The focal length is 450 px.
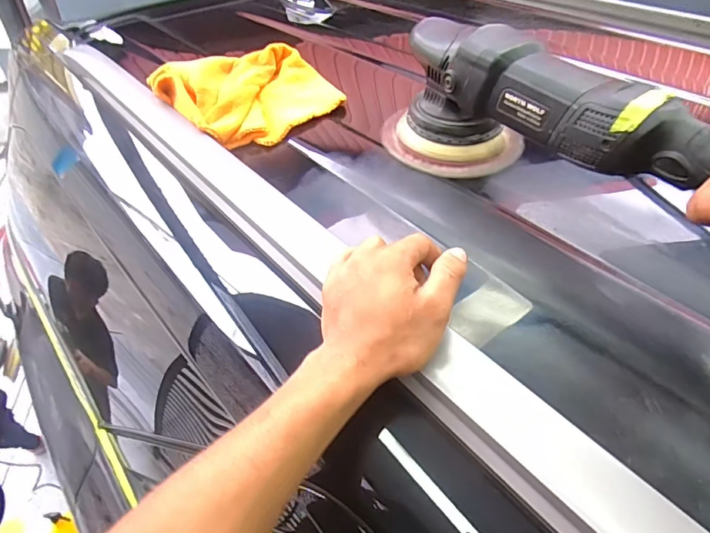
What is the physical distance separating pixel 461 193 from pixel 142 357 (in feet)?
2.880

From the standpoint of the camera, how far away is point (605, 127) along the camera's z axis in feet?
1.162

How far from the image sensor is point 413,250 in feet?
1.071

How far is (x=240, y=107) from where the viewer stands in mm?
599

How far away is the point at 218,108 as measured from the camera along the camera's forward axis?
0.594 m

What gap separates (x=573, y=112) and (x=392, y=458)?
1.078ft

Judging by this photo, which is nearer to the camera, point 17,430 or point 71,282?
point 71,282

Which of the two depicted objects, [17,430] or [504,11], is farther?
[17,430]

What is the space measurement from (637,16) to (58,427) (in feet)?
4.888

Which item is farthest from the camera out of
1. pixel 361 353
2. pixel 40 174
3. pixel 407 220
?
pixel 40 174

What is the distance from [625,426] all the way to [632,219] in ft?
0.749

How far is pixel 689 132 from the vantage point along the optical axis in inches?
12.83

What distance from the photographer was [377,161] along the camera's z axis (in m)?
0.536

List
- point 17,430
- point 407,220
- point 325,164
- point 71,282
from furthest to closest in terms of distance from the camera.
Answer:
point 17,430
point 71,282
point 325,164
point 407,220

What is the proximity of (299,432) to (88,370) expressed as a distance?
0.837 metres

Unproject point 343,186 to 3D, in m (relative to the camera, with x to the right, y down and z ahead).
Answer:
(-0.014, -0.092, 0.515)

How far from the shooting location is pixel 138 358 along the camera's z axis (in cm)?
104.1

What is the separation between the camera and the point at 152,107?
2.194 feet

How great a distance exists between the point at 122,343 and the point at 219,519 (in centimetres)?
86.7

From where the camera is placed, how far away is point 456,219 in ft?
1.540

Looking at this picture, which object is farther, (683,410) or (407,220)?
(407,220)

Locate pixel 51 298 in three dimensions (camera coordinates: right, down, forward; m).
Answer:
(-0.671, 0.071, 0.994)

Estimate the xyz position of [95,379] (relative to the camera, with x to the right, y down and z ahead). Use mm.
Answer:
(-539, 235, 936)
